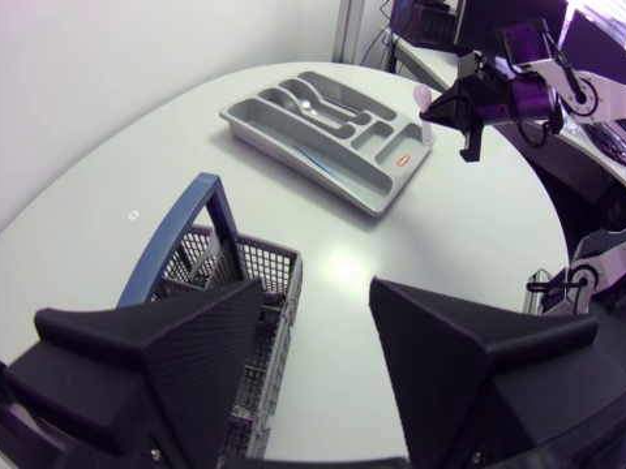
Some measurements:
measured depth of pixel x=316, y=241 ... 42.9 cm
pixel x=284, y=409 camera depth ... 29.4 cm
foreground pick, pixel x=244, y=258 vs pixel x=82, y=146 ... pixel x=244, y=258
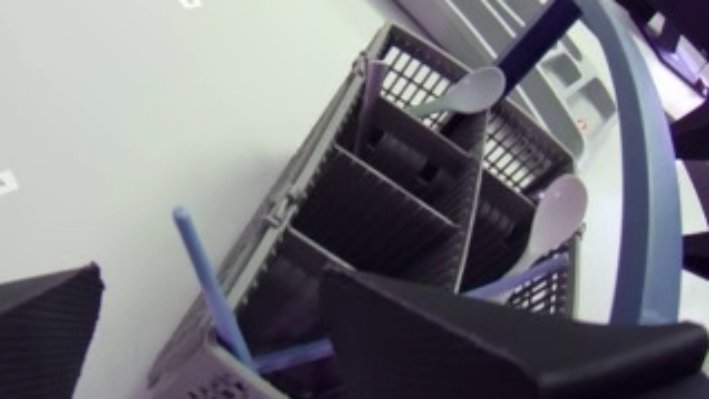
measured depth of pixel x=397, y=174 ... 26.8 cm
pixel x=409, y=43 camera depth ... 28.5 cm
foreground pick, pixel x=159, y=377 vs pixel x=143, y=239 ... pixel x=159, y=377
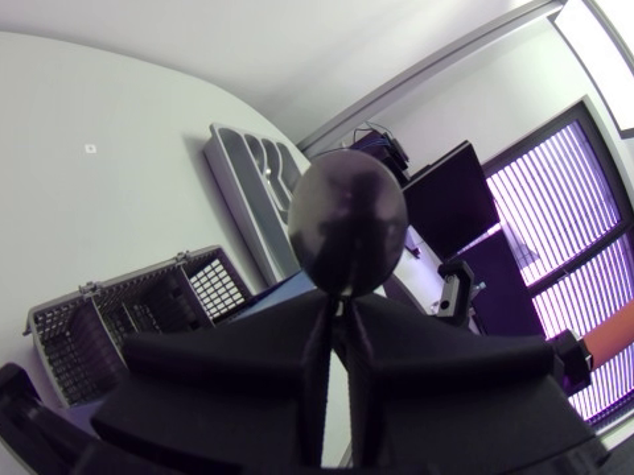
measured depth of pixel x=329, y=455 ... 40.1 cm
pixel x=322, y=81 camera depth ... 104.3 cm
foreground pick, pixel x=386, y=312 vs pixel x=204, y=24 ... pixel x=386, y=312
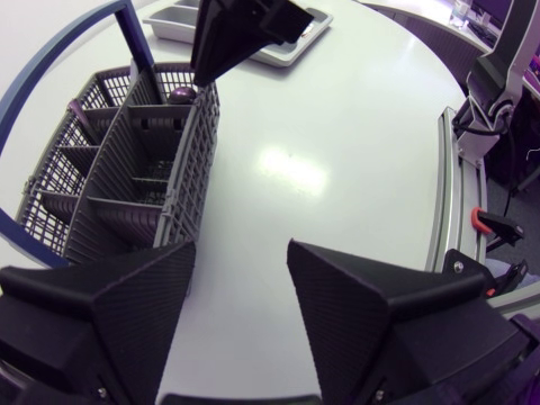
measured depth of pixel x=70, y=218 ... 17.9 cm
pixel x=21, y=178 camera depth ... 27.7 cm
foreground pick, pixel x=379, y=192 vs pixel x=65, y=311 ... pixel x=65, y=311
